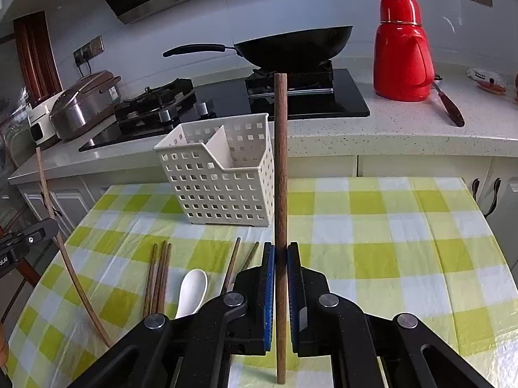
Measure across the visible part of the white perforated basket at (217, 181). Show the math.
Physical size ≈ 16.3 cm
Opposite edges: (211, 119), (220, 224)
Apparent size = √((220 - 211)² + (224 - 119)²) = 105 px
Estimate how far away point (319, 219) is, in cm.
37.1
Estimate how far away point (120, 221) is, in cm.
43.4
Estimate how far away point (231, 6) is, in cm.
74.6
